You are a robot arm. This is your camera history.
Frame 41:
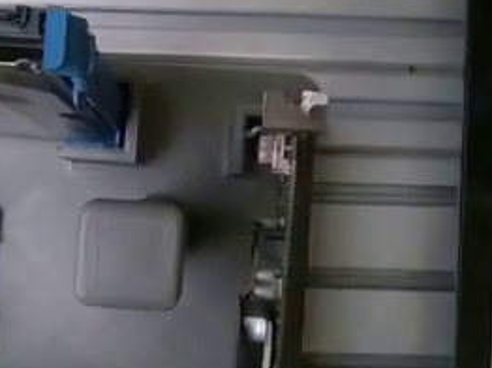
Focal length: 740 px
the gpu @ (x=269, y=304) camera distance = 27.1 cm
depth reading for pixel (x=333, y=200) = 34.7 cm
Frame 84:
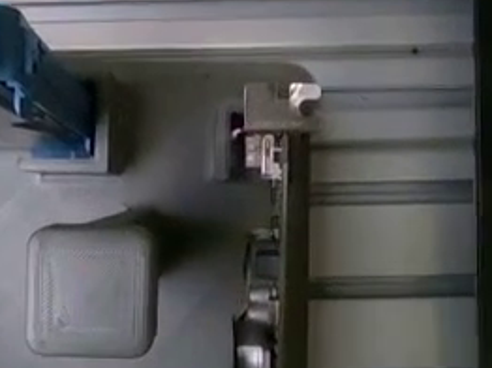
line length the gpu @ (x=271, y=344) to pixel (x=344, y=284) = 8.5 cm
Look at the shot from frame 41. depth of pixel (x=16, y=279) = 33.0 cm
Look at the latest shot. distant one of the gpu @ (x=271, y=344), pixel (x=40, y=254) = the gpu @ (x=271, y=344)
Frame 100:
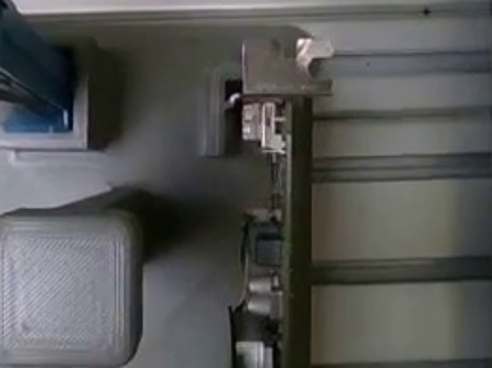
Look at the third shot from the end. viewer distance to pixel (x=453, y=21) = 35.0 cm
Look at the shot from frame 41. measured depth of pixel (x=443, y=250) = 35.0 cm
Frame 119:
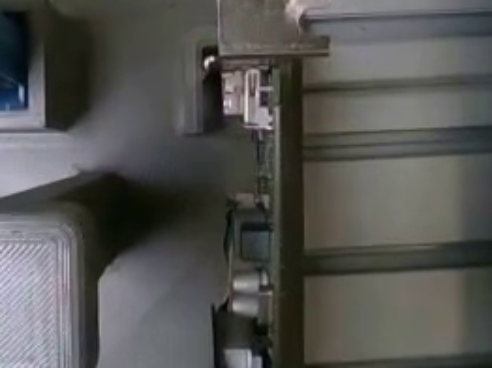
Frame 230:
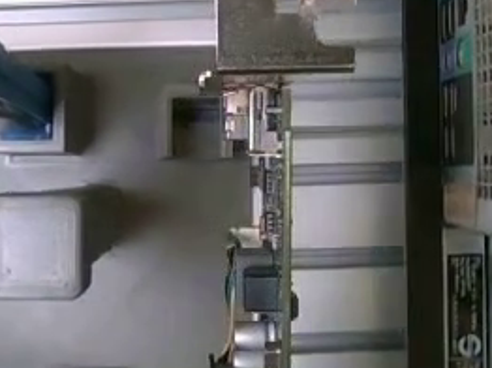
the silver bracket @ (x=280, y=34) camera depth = 13.0 cm
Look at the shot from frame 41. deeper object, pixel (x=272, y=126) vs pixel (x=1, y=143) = pixel (x=1, y=143)
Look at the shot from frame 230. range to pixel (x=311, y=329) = 34.5 cm
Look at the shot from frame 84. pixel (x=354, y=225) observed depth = 31.2 cm
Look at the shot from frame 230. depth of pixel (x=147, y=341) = 33.5 cm
